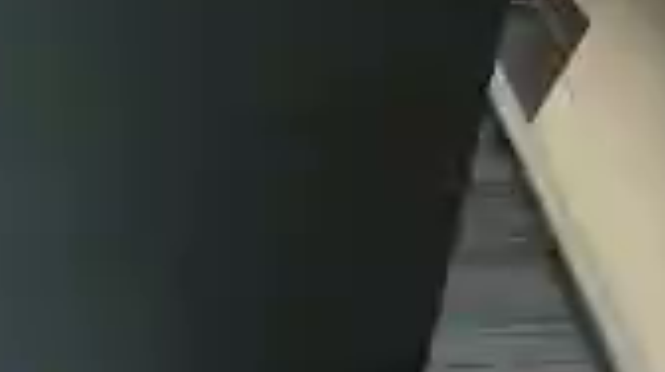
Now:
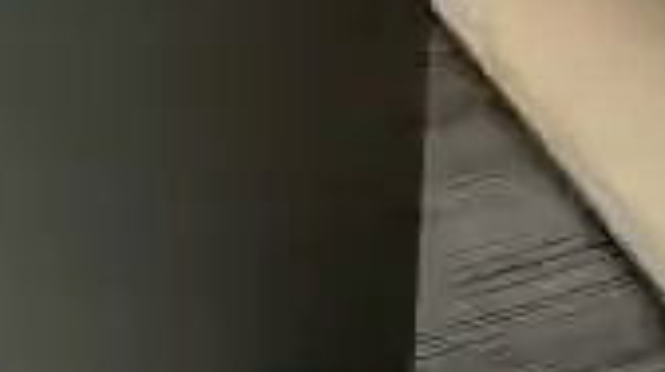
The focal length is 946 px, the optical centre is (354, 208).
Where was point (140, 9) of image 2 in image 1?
[68, 171]
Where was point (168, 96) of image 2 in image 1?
[95, 269]
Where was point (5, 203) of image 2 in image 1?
out of view
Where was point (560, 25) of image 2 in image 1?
[636, 189]
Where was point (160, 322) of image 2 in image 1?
out of view
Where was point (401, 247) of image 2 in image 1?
out of view
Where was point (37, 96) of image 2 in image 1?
out of view
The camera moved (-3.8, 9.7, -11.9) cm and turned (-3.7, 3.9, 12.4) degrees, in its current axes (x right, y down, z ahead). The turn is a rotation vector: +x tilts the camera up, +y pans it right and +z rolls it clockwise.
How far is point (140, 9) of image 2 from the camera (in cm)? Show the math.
Same point in image 1: (68, 171)
Lens distortion: small
With the camera's turn undone = (68, 171) rotated by (3.7, -3.9, -12.4) degrees = (-12, 180)
Parallax in y = 180 − 9 = 171 px
Pixels from centre = 180 − 208 = -28 px
Depth = (focal length × move down − pixels from centre × move ahead) / parallax = (946 × 9.7 − (-28) × (-11.9)) / 171 = (9176.2 − 333.2) / 171 = 8843 / 171 = 51.7 cm
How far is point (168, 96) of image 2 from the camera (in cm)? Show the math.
Same point in image 1: (95, 269)
Lens distortion: small
With the camera's turn undone = (95, 269) rotated by (3.7, -3.9, -12.4) degrees = (39, 271)
Parallax in y = 271 − 96 = 175 px
Pixels from centre = 271 − 208 = 63 px
Depth = (focal length × move down − pixels from centre × move ahead) / parallax = (946 × 9.7 − 63 × (-11.9)) / 175 = (9176.2 − (-749.7)) / 175 = 9925.9 / 175 = 56.7 cm
